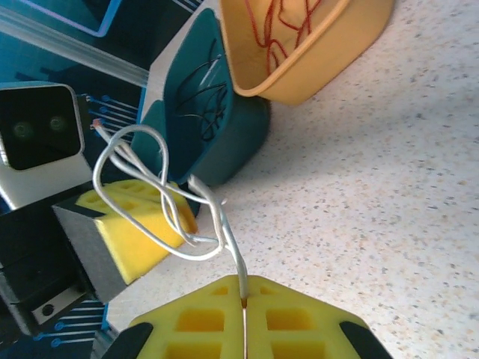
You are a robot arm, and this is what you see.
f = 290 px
Q1. Is the orange tray at pixel (322, 70) further left than the gripper is? Yes or no?
A1. no

Q2. In this camera frame, is the orange tray at pixel (322, 70) above or below where the gripper is pointing, i.e. should it move up or down?
A2. up

Q3. Looking at this frame, how far are the fingertips from the teal tray at pixel (247, 142)? Report lengths in centimetres.
A3. 25.3

Q4. Where along the depth axis is the orange tray at pixel (322, 70), counting from the camera? Report lengths in centimetres.
A4. 26.4

